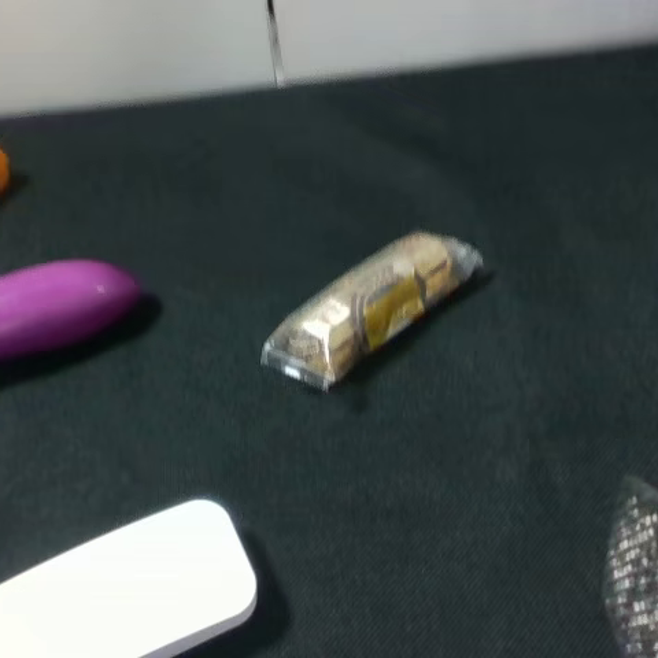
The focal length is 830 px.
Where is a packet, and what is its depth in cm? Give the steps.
Pixel: (392, 288)
Endpoints: (282, 372), (453, 239)
Size in the image = √((453 − 282)² + (372 − 239)²) = 217 px
Actual size ≈ 12.6 cm
Distance from the camera = focal length × actual size / size in the image = 830 × 12.6 / 217 = 48.2 cm
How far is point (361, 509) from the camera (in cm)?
41.0
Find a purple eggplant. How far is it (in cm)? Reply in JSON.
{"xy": [44, 307], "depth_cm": 47.8}
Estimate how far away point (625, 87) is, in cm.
60.8
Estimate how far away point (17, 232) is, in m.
0.579
